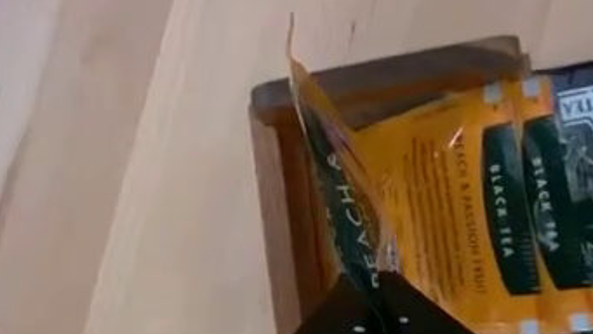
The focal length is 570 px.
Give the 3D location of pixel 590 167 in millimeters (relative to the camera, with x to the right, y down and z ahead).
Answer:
(97, 0, 181)

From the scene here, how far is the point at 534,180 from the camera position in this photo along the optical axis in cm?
13.9

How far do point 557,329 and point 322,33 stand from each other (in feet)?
0.432

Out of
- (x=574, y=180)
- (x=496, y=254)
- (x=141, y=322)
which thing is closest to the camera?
(x=496, y=254)

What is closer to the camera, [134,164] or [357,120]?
[357,120]

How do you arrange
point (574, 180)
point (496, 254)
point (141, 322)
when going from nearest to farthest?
point (496, 254) → point (574, 180) → point (141, 322)

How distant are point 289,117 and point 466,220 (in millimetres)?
54

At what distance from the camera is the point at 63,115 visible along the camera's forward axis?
233mm

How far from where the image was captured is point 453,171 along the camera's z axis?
0.468ft

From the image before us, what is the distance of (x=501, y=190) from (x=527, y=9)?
89 mm

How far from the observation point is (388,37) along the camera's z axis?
0.208 m

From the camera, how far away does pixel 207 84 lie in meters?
0.221

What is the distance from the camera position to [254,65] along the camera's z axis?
0.713ft

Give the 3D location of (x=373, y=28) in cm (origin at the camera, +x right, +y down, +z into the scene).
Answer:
(2.8, -5.0, 21.0)

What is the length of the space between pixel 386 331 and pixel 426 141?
0.071m

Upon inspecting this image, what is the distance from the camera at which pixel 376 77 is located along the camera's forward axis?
5.73 inches

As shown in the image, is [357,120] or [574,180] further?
[574,180]

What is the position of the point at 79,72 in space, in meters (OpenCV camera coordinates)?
(-0.088, -0.038, 0.234)

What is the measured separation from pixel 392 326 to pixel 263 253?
12.5cm

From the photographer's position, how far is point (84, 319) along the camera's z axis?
0.218m

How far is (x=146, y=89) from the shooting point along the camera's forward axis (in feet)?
0.742

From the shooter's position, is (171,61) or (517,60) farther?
(171,61)

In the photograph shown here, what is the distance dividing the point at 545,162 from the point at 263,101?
0.075 meters
